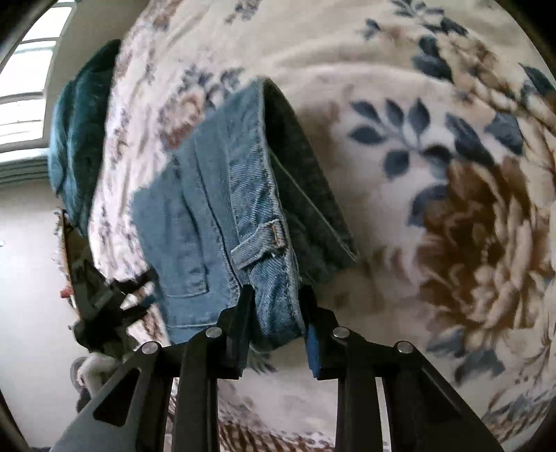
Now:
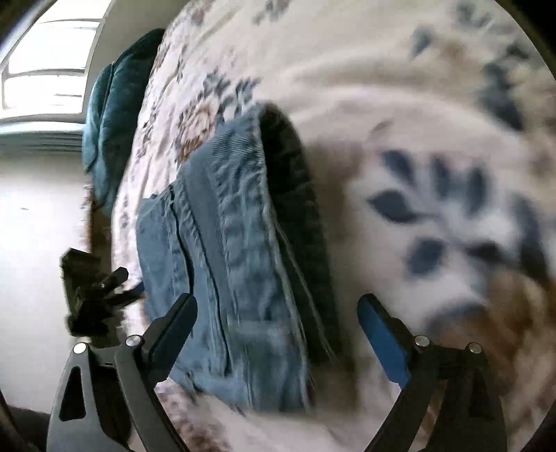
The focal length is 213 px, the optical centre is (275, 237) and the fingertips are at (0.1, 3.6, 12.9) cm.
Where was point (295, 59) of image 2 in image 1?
[273, 49]
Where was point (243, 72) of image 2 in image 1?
[225, 64]
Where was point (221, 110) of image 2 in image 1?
[208, 97]
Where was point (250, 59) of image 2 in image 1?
[229, 53]
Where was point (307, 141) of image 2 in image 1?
[294, 106]
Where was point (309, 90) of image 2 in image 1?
[290, 70]
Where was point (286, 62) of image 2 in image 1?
[266, 52]
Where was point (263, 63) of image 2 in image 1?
[244, 55]
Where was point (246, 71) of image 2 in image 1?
[228, 63]
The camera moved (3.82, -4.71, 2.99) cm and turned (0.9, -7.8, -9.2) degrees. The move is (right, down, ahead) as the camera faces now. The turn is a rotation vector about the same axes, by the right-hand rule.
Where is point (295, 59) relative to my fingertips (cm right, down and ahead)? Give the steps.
Same point in image 1: (273, 49)
Lens distortion: too large to triangulate
Estimated depth ≈ 14.0 cm
Right of the camera ≈ 1.8 cm
Down from the camera ≈ -15.9 cm
From the fingertips = (right, down, depth) − fingertips = (1.8, -15.9, 14.0) − (0.1, 3.6, 12.9) = (1.7, -19.5, 1.1) cm
Would the fingertips close on that exact spot? no
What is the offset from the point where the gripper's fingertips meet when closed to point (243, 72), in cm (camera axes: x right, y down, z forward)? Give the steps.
Same point in image 1: (225, 64)
Lens distortion: large, but it has little effect on this depth
Corrected for the turn = (225, 64) rotated by (-0.9, 7.8, 9.2) degrees = (282, 68)
Parallax in x = 282 − 243 = 39 px
Pixels from centre = 282 − 275 = 7 px
Depth = (focal length × move right − pixels from centre × move ahead) / parallax = (213 × 3.82 − 7 × 2.99) / 39 = (813.66 − 20.93) / 39 = 792.73 / 39 = 20.3 cm
Right of the camera ≈ -4.0 cm
Down from the camera ≈ -20.5 cm
From the fingertips = (right, down, depth) − fingertips = (-4.0, -20.5, 20.3) − (0.1, 3.6, 12.9) = (-4.1, -24.1, 7.4) cm
Would the fingertips close on that exact spot? no
